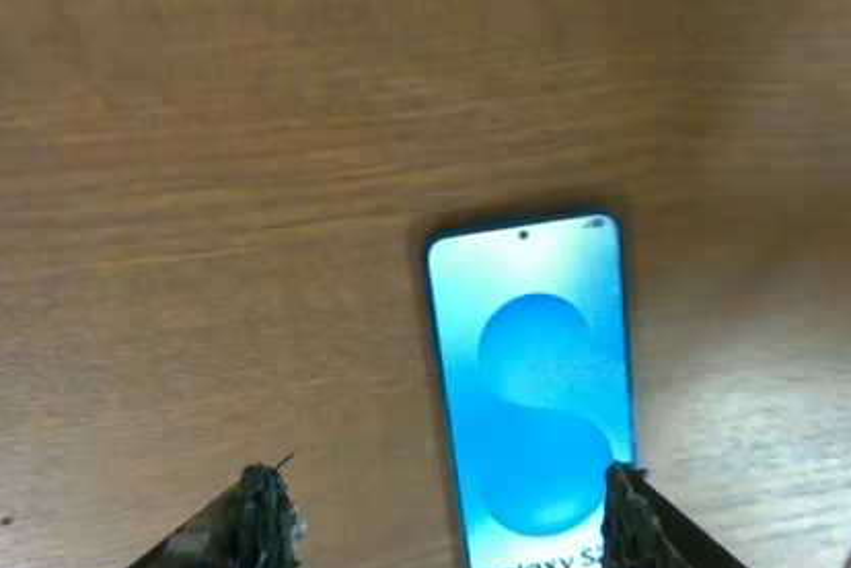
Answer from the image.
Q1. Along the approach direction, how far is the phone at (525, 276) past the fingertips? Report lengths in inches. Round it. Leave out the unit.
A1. 6

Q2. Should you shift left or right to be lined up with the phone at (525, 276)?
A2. right

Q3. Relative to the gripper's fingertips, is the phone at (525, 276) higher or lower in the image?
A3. higher

